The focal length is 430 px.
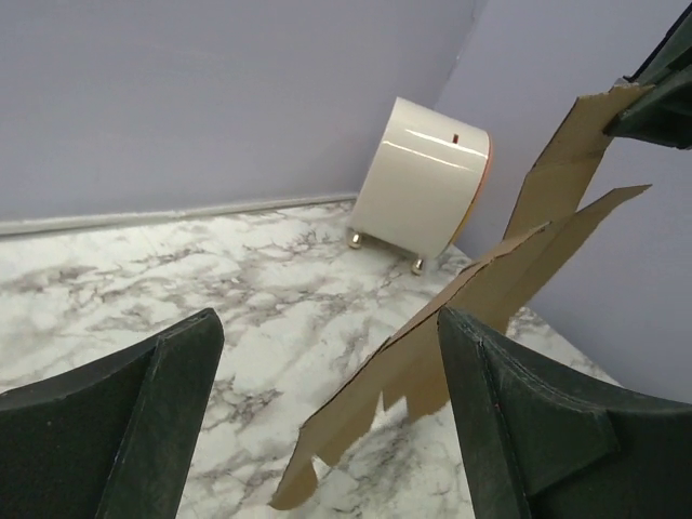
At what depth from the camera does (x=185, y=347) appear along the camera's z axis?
116 millimetres

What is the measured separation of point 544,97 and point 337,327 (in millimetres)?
580

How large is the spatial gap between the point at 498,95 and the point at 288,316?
617 millimetres

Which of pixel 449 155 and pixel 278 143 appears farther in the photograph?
pixel 278 143

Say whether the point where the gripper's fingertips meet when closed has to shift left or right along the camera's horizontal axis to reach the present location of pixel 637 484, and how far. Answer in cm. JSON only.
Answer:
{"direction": "right", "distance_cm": 4.5}

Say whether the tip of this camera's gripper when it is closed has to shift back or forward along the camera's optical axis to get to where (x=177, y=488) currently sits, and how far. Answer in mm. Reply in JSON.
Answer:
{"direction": "back", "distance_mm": 37}

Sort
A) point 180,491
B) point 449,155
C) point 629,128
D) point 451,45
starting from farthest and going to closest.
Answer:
point 451,45 > point 449,155 > point 629,128 > point 180,491

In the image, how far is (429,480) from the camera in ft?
1.505

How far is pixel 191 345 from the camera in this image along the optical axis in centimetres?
12.1

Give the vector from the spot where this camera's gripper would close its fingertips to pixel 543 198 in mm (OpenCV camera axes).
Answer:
(138, -64, 136)

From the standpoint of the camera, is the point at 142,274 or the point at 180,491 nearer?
the point at 180,491

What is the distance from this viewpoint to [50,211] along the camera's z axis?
1.819ft

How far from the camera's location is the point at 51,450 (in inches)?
2.52

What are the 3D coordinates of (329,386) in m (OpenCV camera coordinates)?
(-0.025, 0.145, 0.508)

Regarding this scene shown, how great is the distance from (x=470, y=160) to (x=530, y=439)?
0.618 meters

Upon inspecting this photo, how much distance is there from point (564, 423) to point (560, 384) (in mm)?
15

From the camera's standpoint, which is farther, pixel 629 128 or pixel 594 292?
pixel 594 292

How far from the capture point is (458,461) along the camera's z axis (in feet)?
1.612

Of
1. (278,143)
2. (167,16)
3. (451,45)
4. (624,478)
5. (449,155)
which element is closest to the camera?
(624,478)

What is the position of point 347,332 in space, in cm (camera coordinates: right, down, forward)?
(-0.3, 9.4, 59.1)

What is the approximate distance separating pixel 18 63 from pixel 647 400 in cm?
58.8

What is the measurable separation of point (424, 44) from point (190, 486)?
80.0 cm

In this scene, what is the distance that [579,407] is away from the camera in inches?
2.52

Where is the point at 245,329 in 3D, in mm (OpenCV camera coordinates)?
(-130, 80, 530)

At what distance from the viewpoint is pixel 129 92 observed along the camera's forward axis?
0.523m

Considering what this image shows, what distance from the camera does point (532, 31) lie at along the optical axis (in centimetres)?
77.4

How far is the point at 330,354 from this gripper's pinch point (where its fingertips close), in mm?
411
